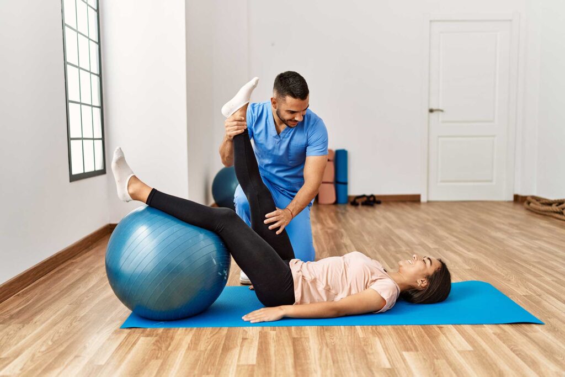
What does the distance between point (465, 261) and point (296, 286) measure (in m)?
1.55

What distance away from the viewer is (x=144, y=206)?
218cm

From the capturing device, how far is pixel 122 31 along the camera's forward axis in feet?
13.3

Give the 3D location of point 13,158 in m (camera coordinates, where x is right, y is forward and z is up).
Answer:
(-1.34, 2.65, 0.15)

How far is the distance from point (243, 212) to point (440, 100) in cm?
407

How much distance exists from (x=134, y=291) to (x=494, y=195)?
5.25 m

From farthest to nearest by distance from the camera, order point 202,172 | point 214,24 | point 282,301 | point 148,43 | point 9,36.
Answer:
point 214,24, point 202,172, point 148,43, point 9,36, point 282,301

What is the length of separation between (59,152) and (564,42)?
4.88 m

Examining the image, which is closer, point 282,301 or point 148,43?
point 282,301

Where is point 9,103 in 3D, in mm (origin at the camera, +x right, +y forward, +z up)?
(-1342, 2607, 417)

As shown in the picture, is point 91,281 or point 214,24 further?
point 214,24

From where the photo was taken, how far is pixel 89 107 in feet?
12.6

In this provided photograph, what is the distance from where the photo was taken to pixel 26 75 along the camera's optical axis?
2.81 meters

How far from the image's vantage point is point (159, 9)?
4.06m

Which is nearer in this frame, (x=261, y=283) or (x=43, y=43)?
(x=261, y=283)

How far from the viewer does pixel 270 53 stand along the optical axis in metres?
6.25

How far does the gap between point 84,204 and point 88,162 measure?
0.36 metres

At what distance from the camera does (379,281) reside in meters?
2.12

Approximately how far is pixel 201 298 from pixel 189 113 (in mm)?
2413

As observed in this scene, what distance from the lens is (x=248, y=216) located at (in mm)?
2932

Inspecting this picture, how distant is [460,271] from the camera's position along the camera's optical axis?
119 inches

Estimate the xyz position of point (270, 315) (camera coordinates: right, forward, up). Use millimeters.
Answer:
(-50, 2119, -506)

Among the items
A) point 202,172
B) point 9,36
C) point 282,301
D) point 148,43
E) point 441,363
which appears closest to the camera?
point 441,363
